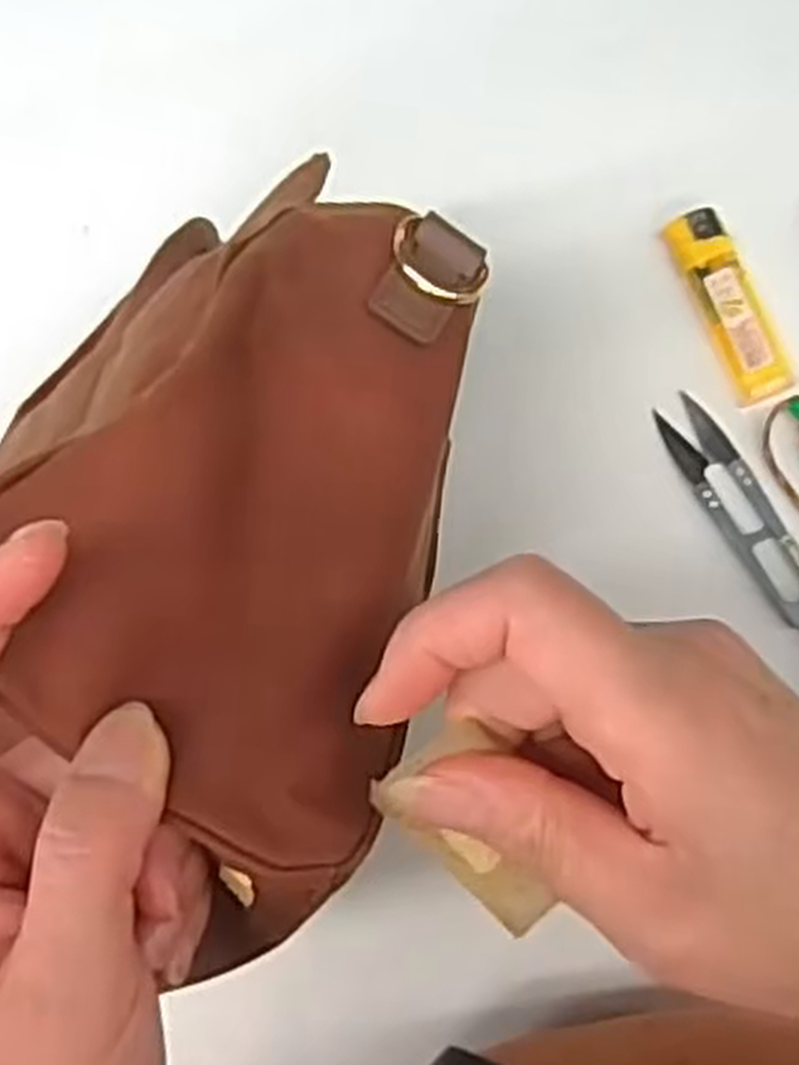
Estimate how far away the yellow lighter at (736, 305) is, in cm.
44.8
